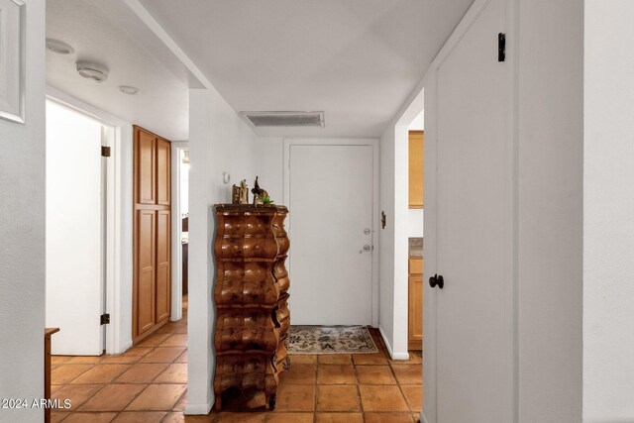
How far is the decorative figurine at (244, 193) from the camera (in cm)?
293.6
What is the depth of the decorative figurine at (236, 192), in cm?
277.5
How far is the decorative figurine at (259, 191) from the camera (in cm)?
277.5
